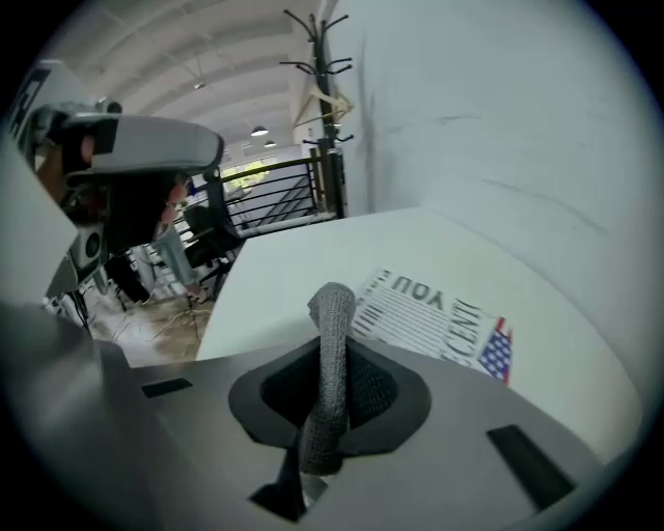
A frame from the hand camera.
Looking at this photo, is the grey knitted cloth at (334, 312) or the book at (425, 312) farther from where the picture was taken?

The book

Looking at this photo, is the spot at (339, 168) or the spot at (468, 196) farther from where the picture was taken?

The spot at (339, 168)

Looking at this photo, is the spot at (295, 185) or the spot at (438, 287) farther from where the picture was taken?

The spot at (295, 185)

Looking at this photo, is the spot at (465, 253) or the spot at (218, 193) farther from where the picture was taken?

The spot at (218, 193)

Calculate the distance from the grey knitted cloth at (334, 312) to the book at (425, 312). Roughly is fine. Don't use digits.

One hundred thirty-eight millimetres

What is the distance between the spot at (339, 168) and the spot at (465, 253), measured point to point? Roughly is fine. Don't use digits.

Six hundred sixty-five millimetres

